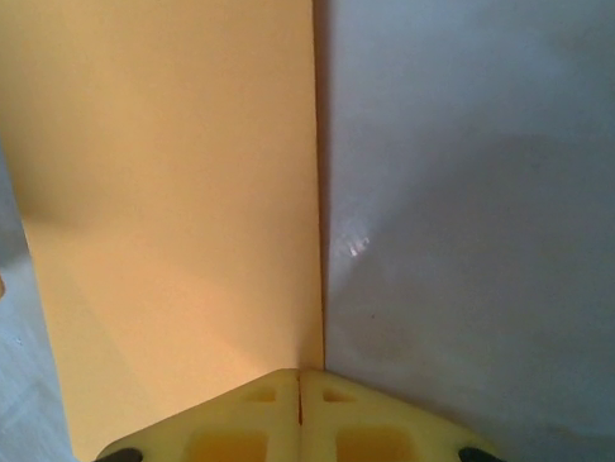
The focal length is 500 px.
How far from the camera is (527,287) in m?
0.062

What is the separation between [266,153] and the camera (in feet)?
0.253

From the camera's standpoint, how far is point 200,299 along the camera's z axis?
0.337 ft

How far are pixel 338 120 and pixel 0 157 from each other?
115mm

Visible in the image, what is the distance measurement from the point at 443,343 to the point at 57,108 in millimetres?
94

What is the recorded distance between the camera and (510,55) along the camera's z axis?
0.053m

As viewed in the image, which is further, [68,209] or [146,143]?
[68,209]

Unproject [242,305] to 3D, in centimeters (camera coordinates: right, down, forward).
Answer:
(-1.2, 1.4, 9.5)

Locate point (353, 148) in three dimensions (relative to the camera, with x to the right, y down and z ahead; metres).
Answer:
(0.006, -0.011, 0.069)

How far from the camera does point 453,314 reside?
0.070 m

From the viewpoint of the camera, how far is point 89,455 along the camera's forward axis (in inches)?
7.14

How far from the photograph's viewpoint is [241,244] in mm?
88

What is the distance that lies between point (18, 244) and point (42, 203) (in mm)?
33

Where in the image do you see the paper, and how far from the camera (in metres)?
(168,127), 0.088 metres

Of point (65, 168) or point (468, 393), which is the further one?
point (65, 168)

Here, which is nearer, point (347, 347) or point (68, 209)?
point (347, 347)

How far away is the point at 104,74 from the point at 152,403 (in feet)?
0.288

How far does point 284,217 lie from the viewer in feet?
0.262
